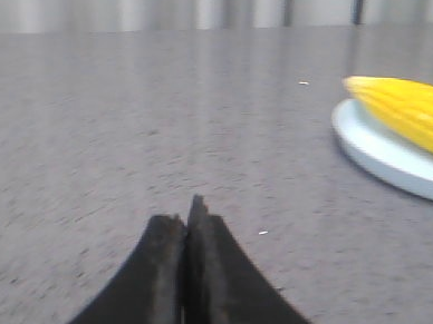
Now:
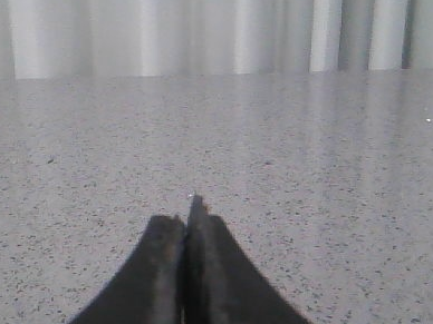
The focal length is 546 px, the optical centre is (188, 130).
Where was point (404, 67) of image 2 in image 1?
[286, 25]
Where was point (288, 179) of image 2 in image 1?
[170, 151]
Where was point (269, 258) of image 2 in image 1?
hidden
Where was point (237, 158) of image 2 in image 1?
[120, 130]
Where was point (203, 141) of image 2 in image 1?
[86, 112]
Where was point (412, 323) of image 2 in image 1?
hidden
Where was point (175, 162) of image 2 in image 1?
[56, 136]
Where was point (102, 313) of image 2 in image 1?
on the gripper
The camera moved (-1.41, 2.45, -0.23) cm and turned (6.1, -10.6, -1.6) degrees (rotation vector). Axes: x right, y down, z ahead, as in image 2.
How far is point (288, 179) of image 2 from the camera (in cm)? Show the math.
Match in image 1: (170, 151)
Lens distortion: small
Corrected for the turn = (170, 151) rotated by (-6.1, 10.6, 1.6) degrees = (271, 211)
Parallax in y = 211 - 179 = 32 px
Pixels from centre = 211 - 130 = 81 px
Depth = (focal length · move down - pixels from centre · move ahead) / parallax = (546 · 2.45 - 81 · (-0.23)) / 32 = (1337.7 - (-18.63)) / 32 = 1356.33 / 32 = 42.4 cm
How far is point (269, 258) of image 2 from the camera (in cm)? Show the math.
Match in image 1: hidden, so can't triangulate
Estimated depth ≈ 31.3 cm
